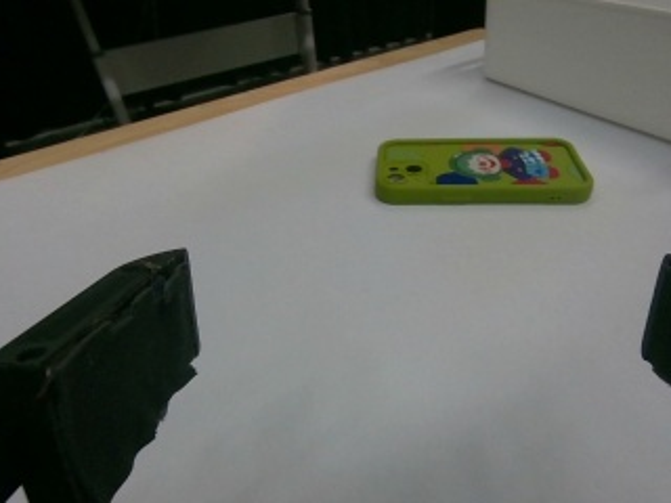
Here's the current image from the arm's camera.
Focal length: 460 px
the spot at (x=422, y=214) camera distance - 302 mm
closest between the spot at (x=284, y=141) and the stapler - stapler not found
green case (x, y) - (x=483, y=170)
